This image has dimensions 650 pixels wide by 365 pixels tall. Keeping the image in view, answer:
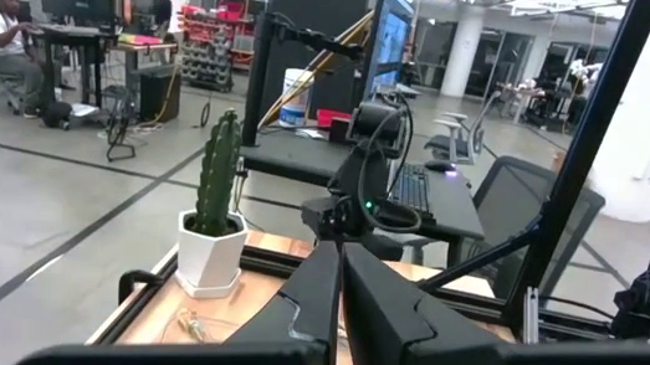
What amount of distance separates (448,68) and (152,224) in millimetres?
3930

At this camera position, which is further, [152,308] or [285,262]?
[285,262]

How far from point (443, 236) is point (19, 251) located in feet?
7.382

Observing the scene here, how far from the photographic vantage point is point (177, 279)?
81.3 cm

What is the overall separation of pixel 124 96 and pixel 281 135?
10.421 feet

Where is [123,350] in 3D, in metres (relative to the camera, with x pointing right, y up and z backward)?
(-0.018, -0.015, -0.034)

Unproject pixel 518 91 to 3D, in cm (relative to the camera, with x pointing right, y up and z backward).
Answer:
(227.2, 107.3, -486.0)

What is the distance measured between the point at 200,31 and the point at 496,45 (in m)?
3.561

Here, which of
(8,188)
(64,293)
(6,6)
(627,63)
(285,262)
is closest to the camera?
(627,63)

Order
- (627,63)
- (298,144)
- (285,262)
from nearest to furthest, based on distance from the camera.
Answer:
(627,63)
(285,262)
(298,144)

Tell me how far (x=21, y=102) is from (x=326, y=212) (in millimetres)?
4724

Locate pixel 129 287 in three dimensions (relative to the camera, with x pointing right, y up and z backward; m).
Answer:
(-0.392, -0.211, -0.780)

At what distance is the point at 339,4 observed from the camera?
6.708 feet

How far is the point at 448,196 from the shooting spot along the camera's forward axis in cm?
141.1

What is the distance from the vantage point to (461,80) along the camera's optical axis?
16.363 feet

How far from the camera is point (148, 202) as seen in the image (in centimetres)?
284.4

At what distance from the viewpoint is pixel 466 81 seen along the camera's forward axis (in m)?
4.992

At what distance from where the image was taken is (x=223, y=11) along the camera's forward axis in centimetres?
483.9

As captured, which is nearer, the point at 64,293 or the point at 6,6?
the point at 64,293

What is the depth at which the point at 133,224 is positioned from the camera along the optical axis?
100.59 inches

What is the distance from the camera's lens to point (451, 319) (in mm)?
66

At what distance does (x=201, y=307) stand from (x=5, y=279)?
1806mm

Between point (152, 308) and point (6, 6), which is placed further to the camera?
point (6, 6)
